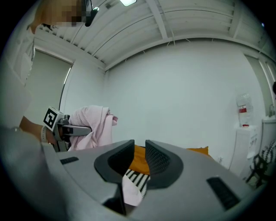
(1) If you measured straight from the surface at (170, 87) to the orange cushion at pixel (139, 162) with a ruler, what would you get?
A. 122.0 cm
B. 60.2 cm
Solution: A
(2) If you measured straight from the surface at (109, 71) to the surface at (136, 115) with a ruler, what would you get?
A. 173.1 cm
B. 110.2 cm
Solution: A
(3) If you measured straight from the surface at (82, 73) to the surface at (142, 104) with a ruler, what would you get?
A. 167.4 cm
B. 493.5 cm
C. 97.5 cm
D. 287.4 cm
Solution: A
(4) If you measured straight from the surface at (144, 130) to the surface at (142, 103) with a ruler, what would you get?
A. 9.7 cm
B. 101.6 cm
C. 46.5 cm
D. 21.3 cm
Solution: C
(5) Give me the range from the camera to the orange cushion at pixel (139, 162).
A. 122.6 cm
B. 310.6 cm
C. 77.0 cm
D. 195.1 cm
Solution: C
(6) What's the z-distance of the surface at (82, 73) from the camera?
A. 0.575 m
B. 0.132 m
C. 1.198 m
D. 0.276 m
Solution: C
